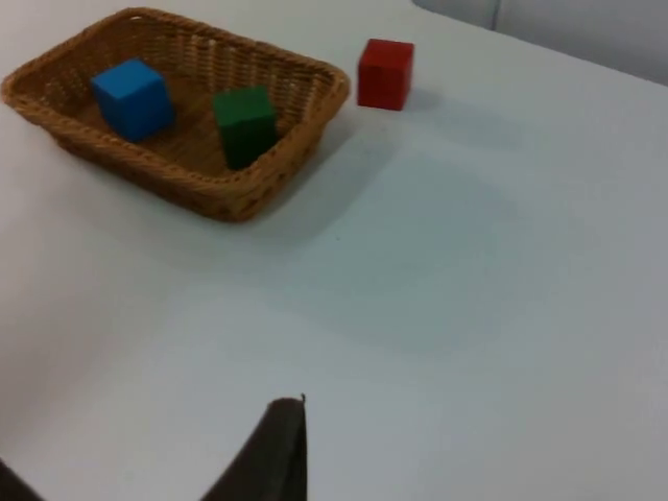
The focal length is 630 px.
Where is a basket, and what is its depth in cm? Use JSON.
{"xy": [242, 205], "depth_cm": 53.2}
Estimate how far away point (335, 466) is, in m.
0.407
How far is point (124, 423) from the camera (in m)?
0.431
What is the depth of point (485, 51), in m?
0.730
